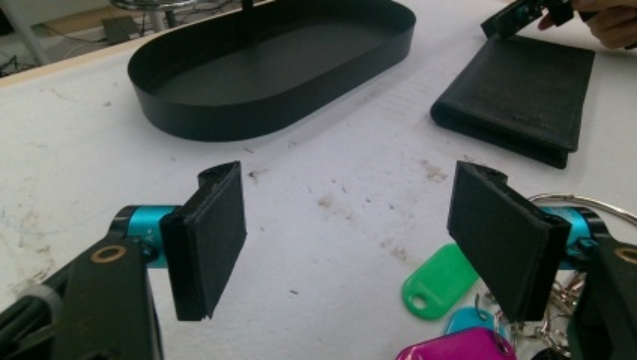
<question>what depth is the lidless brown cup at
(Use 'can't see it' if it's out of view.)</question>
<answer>can't see it</answer>
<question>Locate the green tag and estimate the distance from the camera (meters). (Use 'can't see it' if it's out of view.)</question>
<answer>(437, 282), 0.154 meters</answer>
